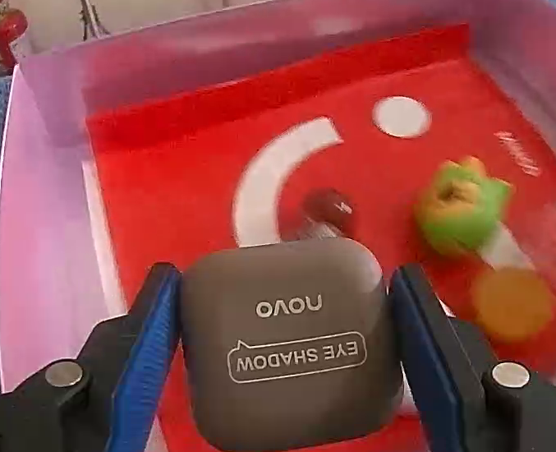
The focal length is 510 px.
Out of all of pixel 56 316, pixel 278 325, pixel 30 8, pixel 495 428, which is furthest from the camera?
pixel 30 8

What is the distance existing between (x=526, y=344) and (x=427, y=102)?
0.163 metres

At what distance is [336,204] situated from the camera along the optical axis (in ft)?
0.771

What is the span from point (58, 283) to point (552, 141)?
0.290 meters

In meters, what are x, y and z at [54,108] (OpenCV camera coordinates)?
(-0.124, -0.061, 0.256)

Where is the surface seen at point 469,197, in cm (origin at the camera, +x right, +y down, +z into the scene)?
(8.7, -1.1, 22.0)

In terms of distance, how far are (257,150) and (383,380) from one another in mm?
197

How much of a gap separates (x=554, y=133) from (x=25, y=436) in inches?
12.57

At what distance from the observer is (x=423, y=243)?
0.247 m

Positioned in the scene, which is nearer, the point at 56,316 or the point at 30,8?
the point at 56,316

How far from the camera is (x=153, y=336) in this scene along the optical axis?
95 millimetres

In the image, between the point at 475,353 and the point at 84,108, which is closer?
the point at 475,353

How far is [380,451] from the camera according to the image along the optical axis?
0.187 metres

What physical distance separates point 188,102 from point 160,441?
17.6cm

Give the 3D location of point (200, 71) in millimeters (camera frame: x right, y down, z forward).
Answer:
(-43, -85, 270)

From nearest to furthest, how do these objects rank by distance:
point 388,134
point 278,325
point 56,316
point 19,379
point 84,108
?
point 278,325 < point 19,379 < point 56,316 < point 84,108 < point 388,134

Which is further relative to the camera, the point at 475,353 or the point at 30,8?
the point at 30,8

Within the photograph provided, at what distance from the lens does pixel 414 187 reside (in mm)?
267

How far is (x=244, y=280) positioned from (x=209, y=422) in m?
0.031

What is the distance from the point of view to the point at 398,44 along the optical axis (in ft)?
0.976

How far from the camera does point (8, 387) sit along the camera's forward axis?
5.41 inches

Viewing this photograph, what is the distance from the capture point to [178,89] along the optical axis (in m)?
0.273

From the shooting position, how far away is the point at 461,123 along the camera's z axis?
0.291 meters
